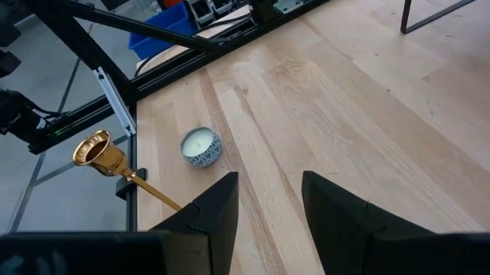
Question: What's the sideways correction so the jaws line up with the gold holder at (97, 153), in m? Roughly is fine. Answer in JSON. Positive means right.
Answer: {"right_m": -0.13}

Question: Along the gripper's forward direction, how far do the fingertips have left to the gold holder, in m? Roughly is fine. Answer in JSON.
Answer: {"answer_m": 0.08}

